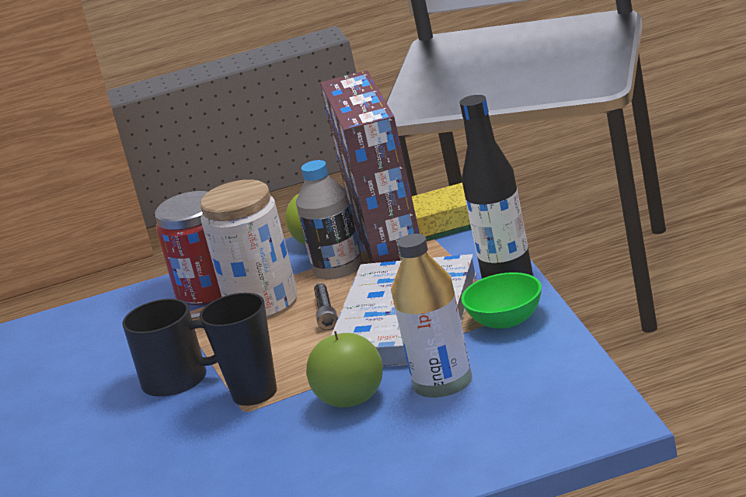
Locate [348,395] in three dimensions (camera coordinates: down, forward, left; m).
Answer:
(0.155, 1.974, 0.026)

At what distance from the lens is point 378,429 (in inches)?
77.10

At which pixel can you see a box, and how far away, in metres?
(371, 164), 2.207 metres

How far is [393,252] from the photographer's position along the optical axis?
2.26m

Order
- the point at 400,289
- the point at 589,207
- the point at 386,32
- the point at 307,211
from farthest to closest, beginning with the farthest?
the point at 386,32 → the point at 589,207 → the point at 307,211 → the point at 400,289

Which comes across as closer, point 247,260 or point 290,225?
point 247,260

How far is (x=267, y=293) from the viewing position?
2214 millimetres

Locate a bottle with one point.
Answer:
(327, 224)

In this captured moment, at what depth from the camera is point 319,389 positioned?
1.98 metres

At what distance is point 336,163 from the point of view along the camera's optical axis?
4.24 meters

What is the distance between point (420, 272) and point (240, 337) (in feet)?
0.71

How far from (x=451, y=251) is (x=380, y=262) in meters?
0.10

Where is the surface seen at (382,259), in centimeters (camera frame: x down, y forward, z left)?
(1.4, 226.0, -1.2)

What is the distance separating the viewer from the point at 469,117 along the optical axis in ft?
6.85

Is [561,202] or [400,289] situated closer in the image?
[400,289]

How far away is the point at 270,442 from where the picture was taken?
1.98m

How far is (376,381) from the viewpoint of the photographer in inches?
78.23

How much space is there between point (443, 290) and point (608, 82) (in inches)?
52.06

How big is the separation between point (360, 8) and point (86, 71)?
60.27 inches
